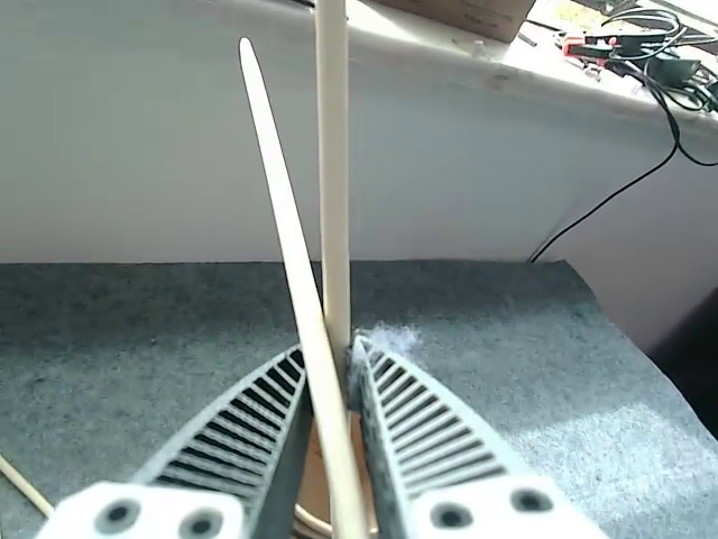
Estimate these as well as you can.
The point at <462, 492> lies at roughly 7.6 cm from the camera.
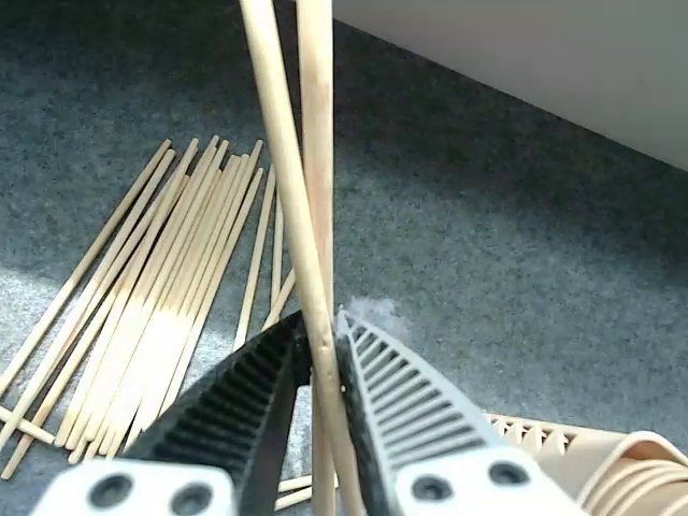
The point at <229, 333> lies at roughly 37.4 cm from the camera.
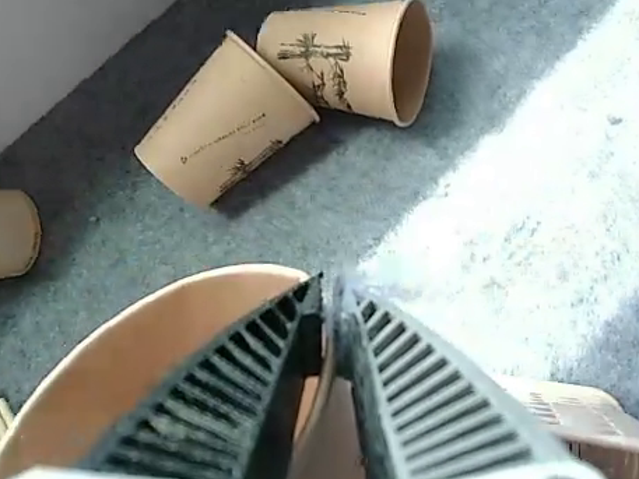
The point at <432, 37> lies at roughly 44.3 cm from the camera.
